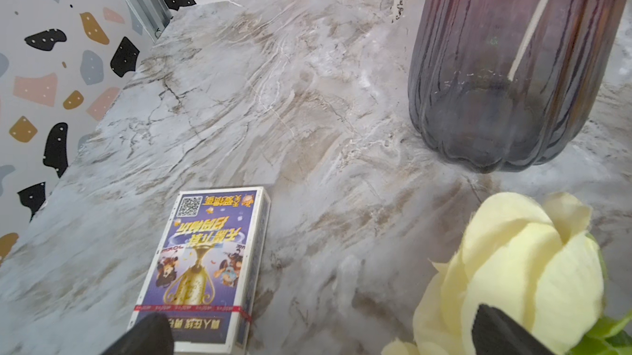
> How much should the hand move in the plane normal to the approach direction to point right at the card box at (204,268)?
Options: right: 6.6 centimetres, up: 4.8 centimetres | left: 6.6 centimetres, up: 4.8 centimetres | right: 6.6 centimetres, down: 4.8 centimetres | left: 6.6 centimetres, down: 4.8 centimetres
left: 6.6 centimetres, down: 4.8 centimetres
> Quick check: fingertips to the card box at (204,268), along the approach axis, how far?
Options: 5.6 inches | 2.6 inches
2.6 inches
